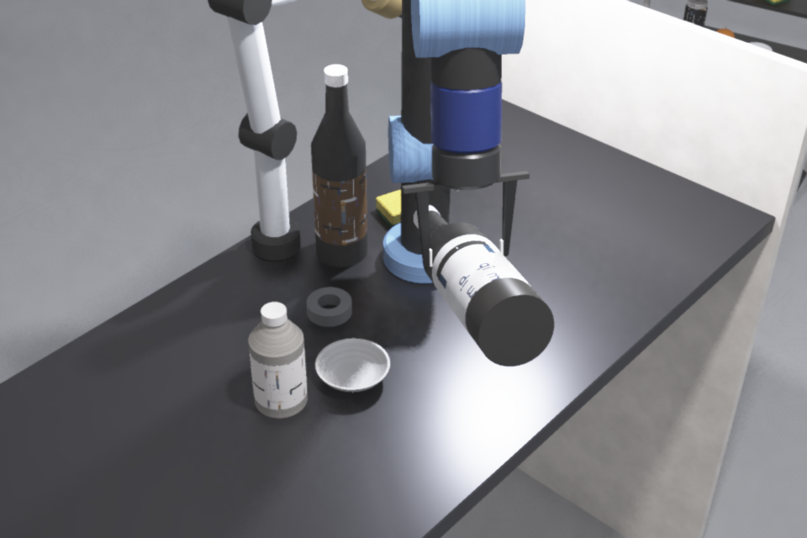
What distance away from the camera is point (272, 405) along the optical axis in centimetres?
141.5

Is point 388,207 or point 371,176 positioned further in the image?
point 371,176

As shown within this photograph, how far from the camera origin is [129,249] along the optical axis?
10.385 feet

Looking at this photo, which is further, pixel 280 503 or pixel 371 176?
pixel 371 176

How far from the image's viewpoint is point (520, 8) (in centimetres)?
105.6

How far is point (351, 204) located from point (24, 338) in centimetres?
156.8

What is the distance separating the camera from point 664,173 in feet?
6.121

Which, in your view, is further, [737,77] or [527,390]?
[737,77]

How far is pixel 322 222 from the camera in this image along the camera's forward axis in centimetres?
162.8

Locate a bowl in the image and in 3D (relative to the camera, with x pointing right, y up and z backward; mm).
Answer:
(352, 365), at (-67, -126, -1498)

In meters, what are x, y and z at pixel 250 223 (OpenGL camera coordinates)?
(-0.438, 0.131, -3.265)

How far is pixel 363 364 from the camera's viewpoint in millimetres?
1500

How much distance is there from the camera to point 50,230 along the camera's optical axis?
323.0cm

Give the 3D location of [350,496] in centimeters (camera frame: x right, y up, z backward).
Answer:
(-6.2, -26.4, -133.0)

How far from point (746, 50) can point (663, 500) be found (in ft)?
3.211

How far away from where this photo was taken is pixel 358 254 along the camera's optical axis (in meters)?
1.665

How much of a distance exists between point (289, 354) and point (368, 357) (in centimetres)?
16.3

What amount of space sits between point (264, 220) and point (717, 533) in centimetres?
130.9
